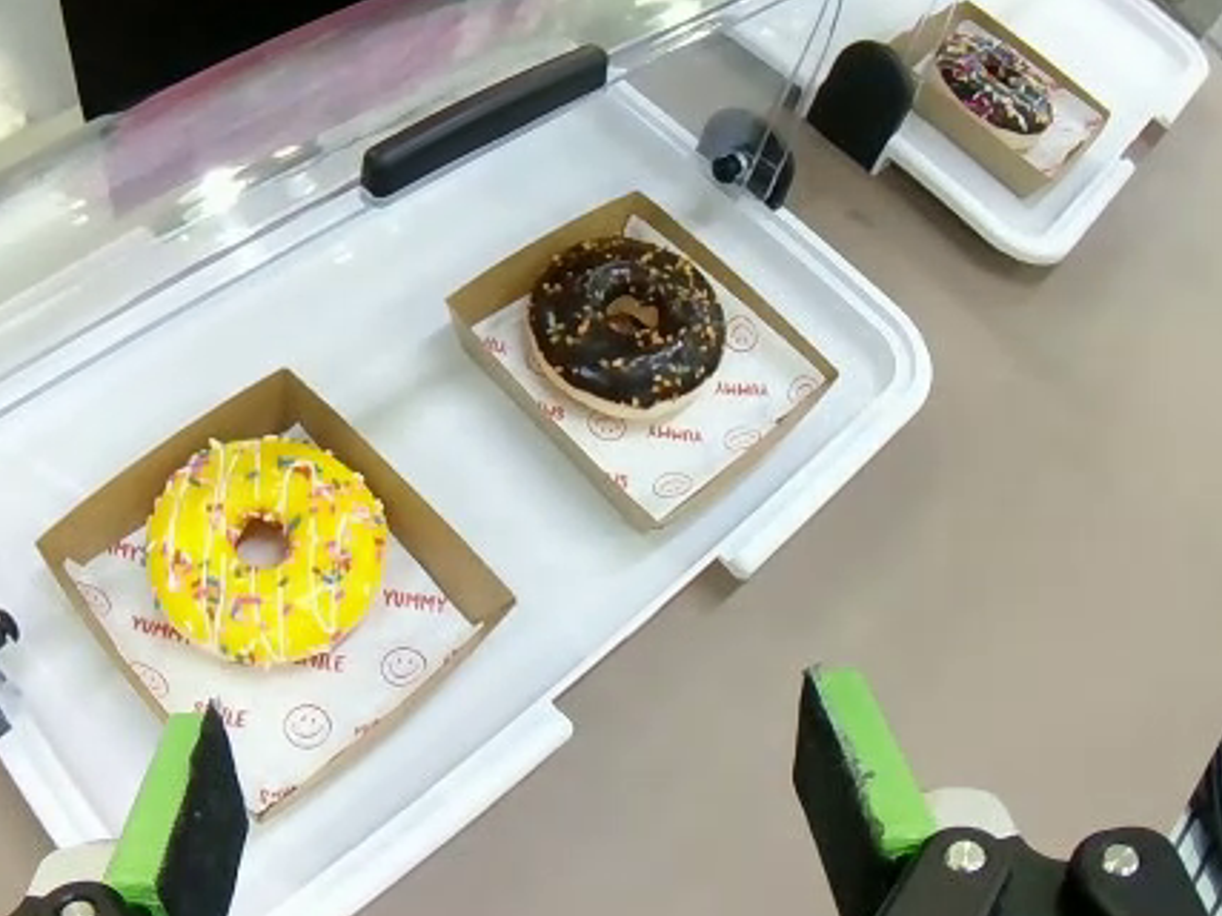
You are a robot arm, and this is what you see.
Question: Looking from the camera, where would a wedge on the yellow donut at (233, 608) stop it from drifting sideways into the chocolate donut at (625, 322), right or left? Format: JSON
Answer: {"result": "right"}

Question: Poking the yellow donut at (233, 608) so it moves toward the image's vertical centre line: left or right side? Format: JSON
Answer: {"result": "left"}

